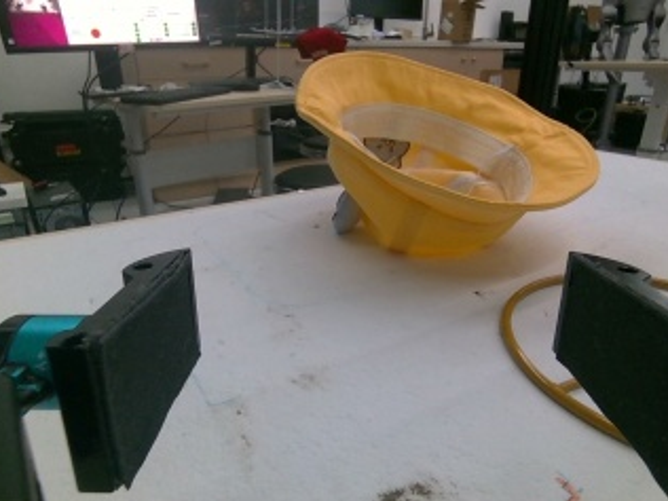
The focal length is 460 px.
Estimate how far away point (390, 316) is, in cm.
25.8
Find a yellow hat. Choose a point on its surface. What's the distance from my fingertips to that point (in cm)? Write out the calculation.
Where the fingertips would meet: pixel (371, 284), depth ≈ 11.4 cm
Yellow hat: pixel (451, 159), depth ≈ 40.8 cm
Ahead = object depth - fingertip depth = 40.8 - 11.4 = 29.4 cm
Right of the fingertips ≈ 9.6 cm
Down from the fingertips ≈ -9.1 cm
Total distance = sqrt(ahead^2 + right^2 + down^2) = sqrt(29.4^2 + 9.6^2 + (-9.1)^2) = 32.2 cm
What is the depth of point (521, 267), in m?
0.315
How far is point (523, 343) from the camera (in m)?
0.233
